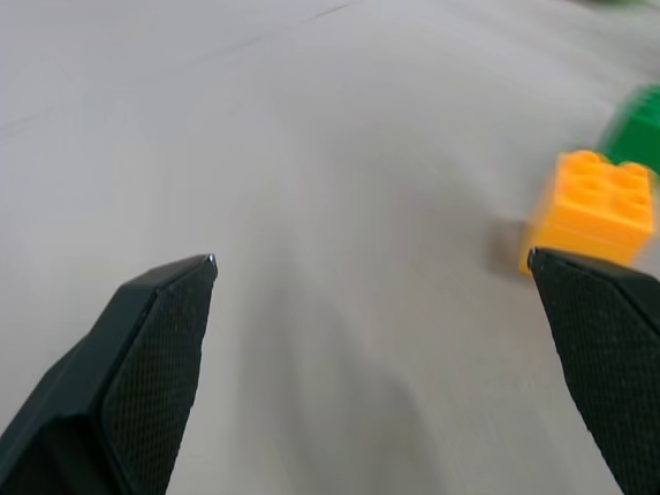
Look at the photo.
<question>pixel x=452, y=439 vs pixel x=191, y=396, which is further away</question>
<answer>pixel x=452, y=439</answer>
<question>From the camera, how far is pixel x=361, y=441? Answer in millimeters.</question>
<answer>136mm</answer>
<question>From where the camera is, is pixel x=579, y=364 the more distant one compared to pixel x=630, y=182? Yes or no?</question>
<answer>no</answer>
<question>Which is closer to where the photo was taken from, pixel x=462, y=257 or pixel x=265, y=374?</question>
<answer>pixel x=265, y=374</answer>
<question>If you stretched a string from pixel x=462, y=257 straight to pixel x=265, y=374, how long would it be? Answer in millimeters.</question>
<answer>91mm</answer>
